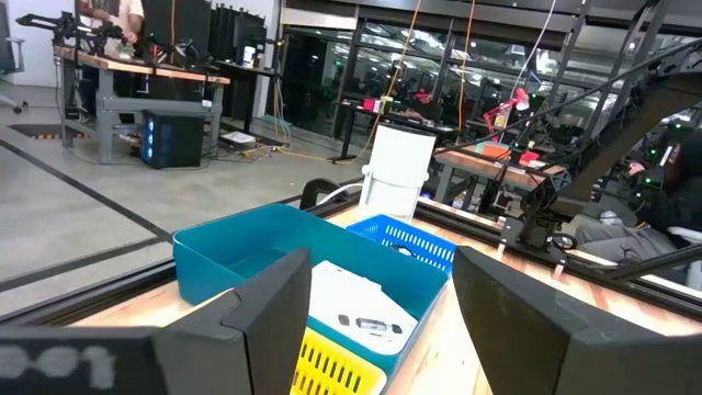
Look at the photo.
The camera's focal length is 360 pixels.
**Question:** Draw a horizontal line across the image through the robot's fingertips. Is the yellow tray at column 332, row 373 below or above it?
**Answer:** below

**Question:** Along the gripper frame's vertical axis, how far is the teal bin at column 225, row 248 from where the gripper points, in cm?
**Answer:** 14.5 cm down

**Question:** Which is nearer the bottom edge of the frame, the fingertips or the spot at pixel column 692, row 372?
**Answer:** the spot at pixel column 692, row 372

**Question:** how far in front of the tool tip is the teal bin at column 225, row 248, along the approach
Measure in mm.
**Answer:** 287 mm

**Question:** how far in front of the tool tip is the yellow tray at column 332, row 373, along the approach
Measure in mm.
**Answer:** 114 mm

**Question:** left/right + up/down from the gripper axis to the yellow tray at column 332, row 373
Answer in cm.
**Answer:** 2.6 cm to the left and 16.2 cm down

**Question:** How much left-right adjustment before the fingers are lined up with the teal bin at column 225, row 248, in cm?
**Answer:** 16.6 cm to the left

